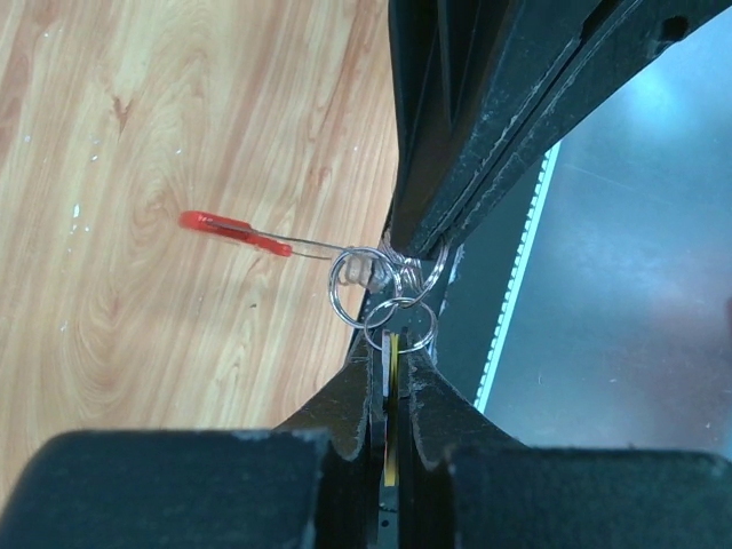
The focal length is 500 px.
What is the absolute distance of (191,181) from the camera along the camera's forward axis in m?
0.364

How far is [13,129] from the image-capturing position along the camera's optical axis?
336 mm

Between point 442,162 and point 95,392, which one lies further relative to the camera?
point 95,392

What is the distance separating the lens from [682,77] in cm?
45.9

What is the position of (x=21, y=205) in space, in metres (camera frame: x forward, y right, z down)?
(0.340, -0.228, -0.046)

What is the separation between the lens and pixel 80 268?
35.0 centimetres

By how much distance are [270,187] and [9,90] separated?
0.175 m

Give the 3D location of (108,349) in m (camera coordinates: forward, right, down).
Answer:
(0.358, -0.181, 0.053)

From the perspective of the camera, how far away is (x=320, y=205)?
387 millimetres

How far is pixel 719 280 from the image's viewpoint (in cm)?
48.6

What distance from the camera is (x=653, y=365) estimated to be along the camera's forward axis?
470 mm

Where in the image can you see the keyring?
(396, 302)

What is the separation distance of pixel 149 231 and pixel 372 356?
29.2 centimetres

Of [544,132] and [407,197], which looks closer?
[544,132]

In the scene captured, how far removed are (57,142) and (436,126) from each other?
313 millimetres

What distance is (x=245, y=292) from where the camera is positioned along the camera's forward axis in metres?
0.377

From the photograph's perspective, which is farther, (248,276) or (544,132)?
(248,276)

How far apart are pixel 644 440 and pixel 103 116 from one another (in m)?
0.548
